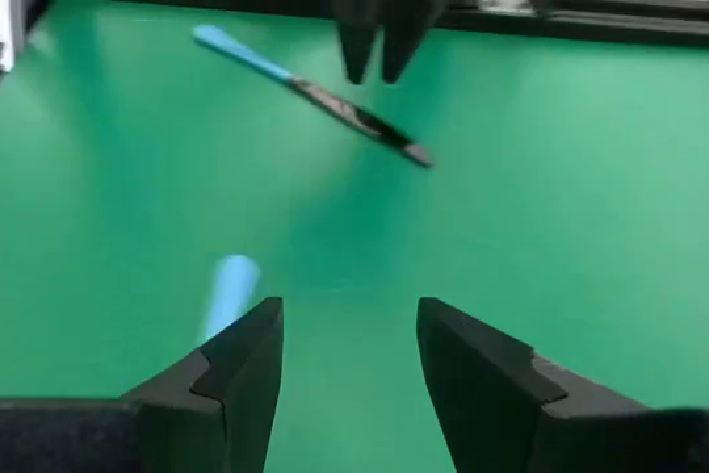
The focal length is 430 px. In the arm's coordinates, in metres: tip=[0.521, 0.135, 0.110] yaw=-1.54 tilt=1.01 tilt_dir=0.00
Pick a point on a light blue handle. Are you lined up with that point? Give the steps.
Light blue handle: pixel (209, 34)
Going straight down, the gripper lands at: (324, 419)
Error right in the picture ≈ -0.093 m
Error up in the picture ≈ 0.294 m
Picture right, in the arm's axes = (cos(yaw), sin(yaw)) = (cos(-1.54), sin(-1.54)) = (0.031, -1.000)
Picture up, in the arm's axes = (-sin(yaw), cos(yaw)) = (1.000, 0.031)
Move = error right × picture right + error up × picture up = -0.093 × (0.031, -1.000) + 0.294 × (1.000, 0.031) = (0.291, 0.102) m
New position = tip + move = (0.521, 0.135) + (0.291, 0.102) = (0.812, 0.237) m
Length of the move = √(0.291² + 0.102²) = 0.308 m
Lined up (within 0.02 m)? 0.308 ≥ 0.02, so no
